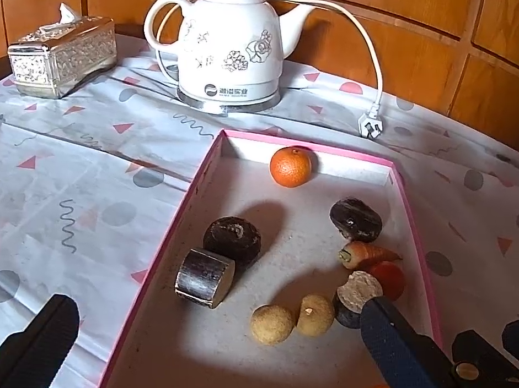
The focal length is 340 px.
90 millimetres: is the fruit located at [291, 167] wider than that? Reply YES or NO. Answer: NO
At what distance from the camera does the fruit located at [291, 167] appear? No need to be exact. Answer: 303 millimetres
